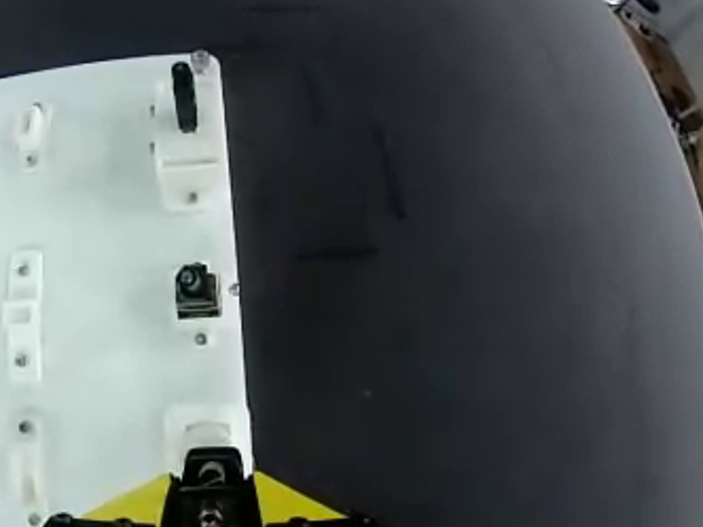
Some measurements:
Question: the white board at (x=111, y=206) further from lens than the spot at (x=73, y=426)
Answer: yes

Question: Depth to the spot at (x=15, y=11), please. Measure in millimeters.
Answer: about 196 mm

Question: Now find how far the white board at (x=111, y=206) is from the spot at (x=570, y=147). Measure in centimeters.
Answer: about 29.4 cm

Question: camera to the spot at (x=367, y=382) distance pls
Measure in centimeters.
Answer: about 19.9 cm

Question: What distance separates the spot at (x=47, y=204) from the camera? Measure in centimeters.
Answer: about 16.8 cm

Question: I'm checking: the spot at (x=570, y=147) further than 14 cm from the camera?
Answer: yes

